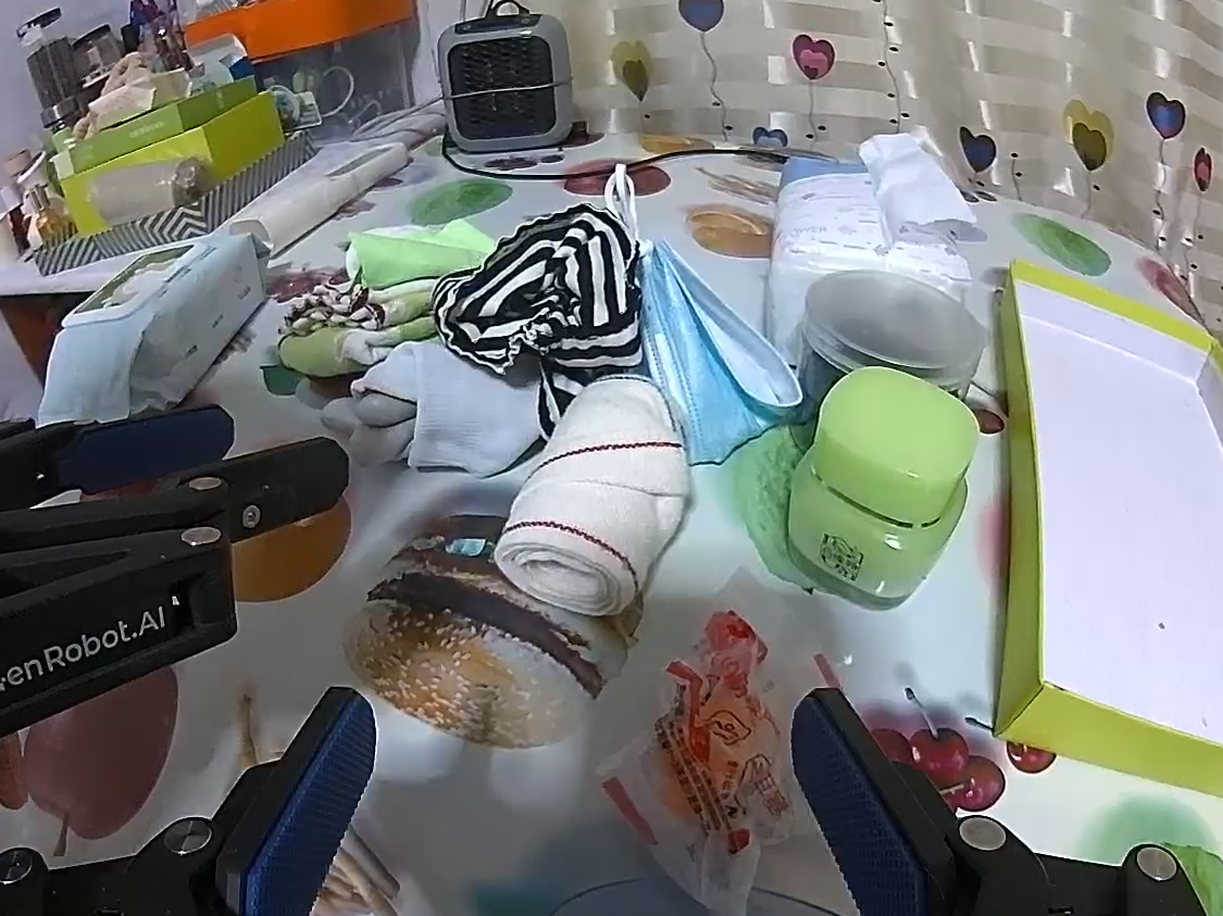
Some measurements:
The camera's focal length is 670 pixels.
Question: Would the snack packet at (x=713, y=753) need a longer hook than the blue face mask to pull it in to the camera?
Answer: no

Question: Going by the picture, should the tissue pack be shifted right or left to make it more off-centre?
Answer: right

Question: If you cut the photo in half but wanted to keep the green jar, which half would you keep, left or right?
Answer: right

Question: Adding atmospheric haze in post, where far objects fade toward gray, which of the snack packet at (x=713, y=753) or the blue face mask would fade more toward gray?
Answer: the blue face mask

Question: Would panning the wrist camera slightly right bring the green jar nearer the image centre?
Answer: yes

